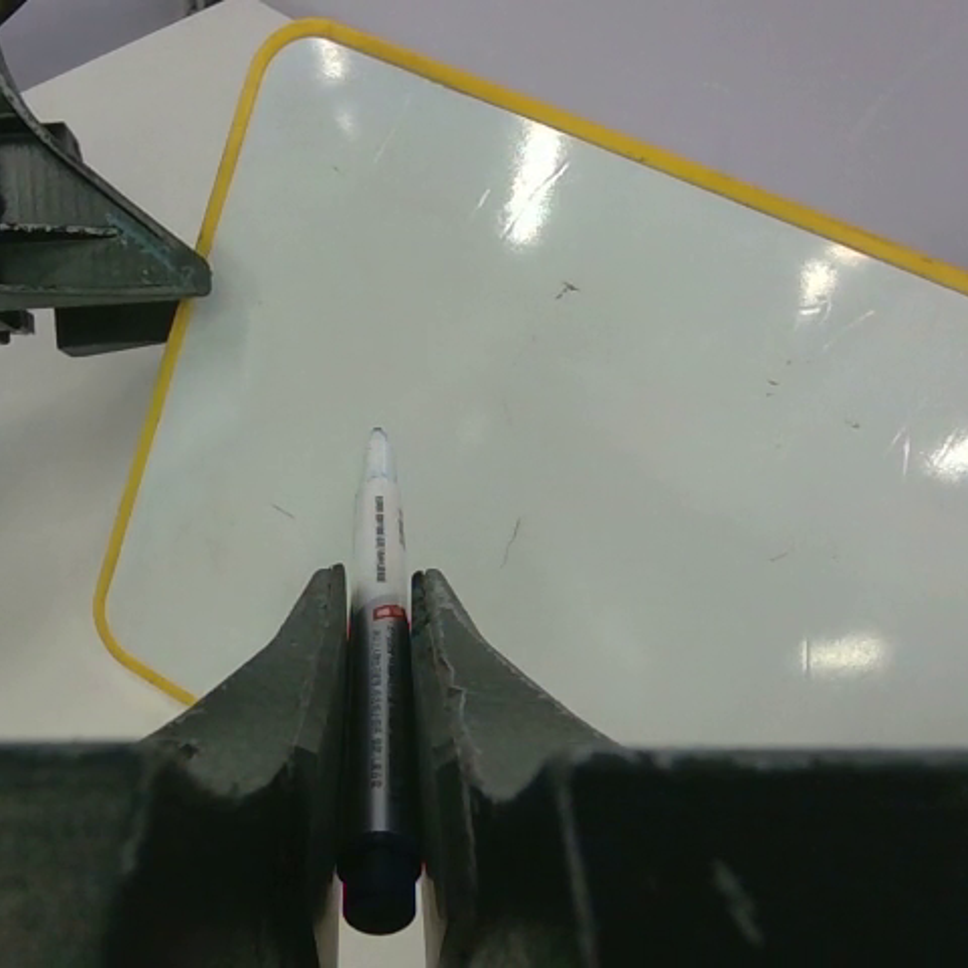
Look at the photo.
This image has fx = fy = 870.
Query: Estimate how far from the lens the marker near (378,585) is. (Unit: m) Reply in plain English.
Result: The range from the camera to the marker near (378,585) is 0.149 metres.
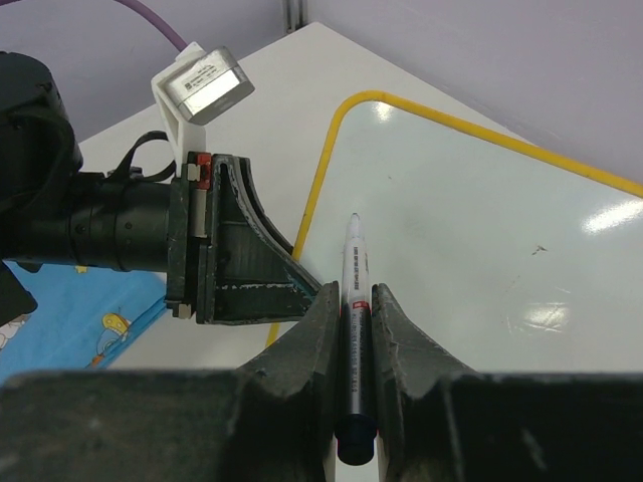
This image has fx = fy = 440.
Query: Estimate how far from the lens the marker near (352,263) is. (Unit: m) Reply in plain English.
Result: The range from the camera to the marker near (352,263) is 0.165 metres.
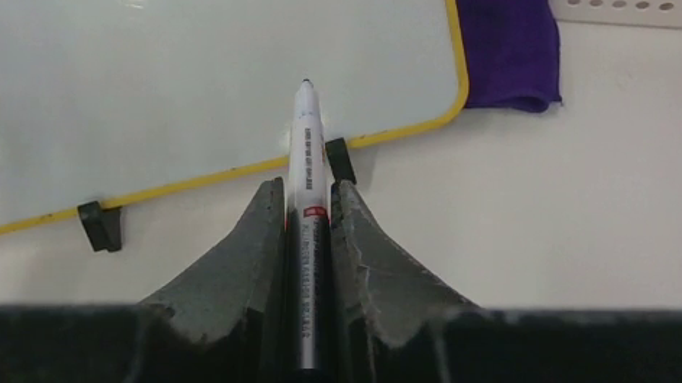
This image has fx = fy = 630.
Query: Estimate how far from the lens the marker near (307,149) is. (Unit: m) Reply in plain English.
Result: The range from the camera to the marker near (307,149) is 0.165 metres.
